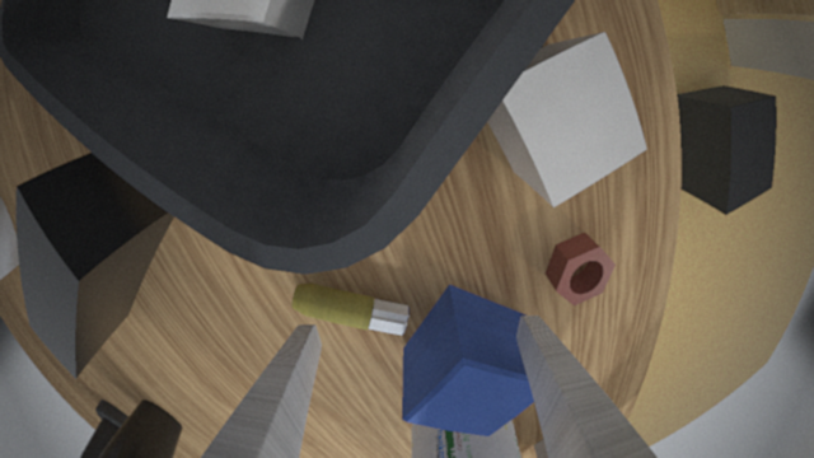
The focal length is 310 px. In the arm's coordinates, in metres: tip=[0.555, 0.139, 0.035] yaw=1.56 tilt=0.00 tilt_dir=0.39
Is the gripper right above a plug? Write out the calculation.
Plug: pixel (350, 308)
Where the gripper would land: (416, 281)
Offset right in the picture: about -0.027 m
Offset up in the picture: about -0.004 m
Picture right, in the arm's axes = (cos(yaw), sin(yaw)) = (cos(1.56), sin(1.56)) = (0.011, 1.000)
Picture up, in the arm's axes = (-sin(yaw), cos(yaw)) = (-1.000, 0.011)
Move = offset right * picture right + offset up * picture up = -0.027 * (0.011, 1.000) + (-0.004) * (-1.000, 0.011) = (0.004, -0.027) m
Target = tip + move = (0.555, 0.139) + (0.004, -0.027) = (0.559, 0.112) m
Distance to move = sqrt(0.004^2 + (-0.027)^2) = 0.027 m
Lined up (within 0.02 m)? 0.027 >= 0.02, so no
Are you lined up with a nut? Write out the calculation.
Nut: pixel (584, 280)
Where the gripper would land: (416, 281)
Offset right in the picture: about 0.076 m
Offset up in the picture: about -0.002 m
Picture right, in the arm's axes = (cos(yaw), sin(yaw)) = (cos(1.56), sin(1.56)) = (0.011, 1.000)
Picture up, in the arm's axes = (-sin(yaw), cos(yaw)) = (-1.000, 0.011)
Move = offset right * picture right + offset up * picture up = 0.076 * (0.011, 1.000) + (-0.002) * (-1.000, 0.011) = (0.003, 0.076) m
Target = tip + move = (0.555, 0.139) + (0.003, 0.076) = (0.558, 0.215) m
Distance to move = sqrt(0.003^2 + 0.076^2) = 0.076 m
Lined up (within 0.02 m)? 0.076 >= 0.02, so no
